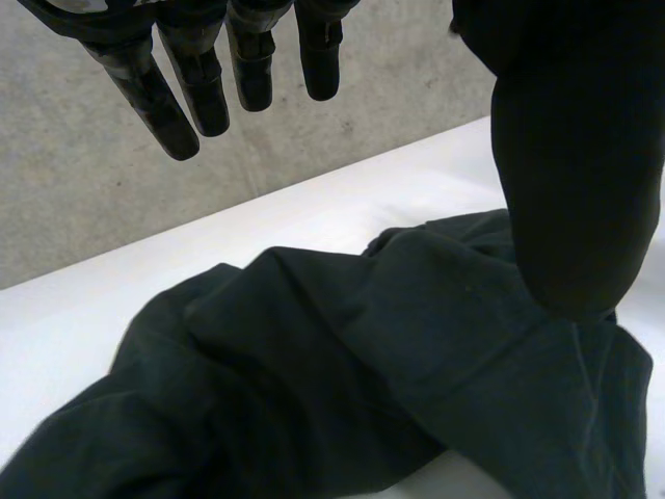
1. What depth does the camera see the surface at column 58, row 54 at? In inches, please. Digits only.
22.3
2. Report the point-to-point distance between the surface at column 58, row 54 and the surface at column 387, row 153. In inches, please. Digits only.
22.4
3. Checking: how far is the surface at column 102, row 282 from the surface at column 281, row 54? In inches, please. Digits only.
18.3
4. Straight-line distance, the surface at column 193, row 253 to the surface at column 37, row 162? In inches, please. Digits only.
10.7
5. distance from camera to the surface at column 102, row 282? In inches, please. Digits only.
22.7
6. From the camera, how far is the surface at column 281, row 54? In inches, please. Digits only.
27.4
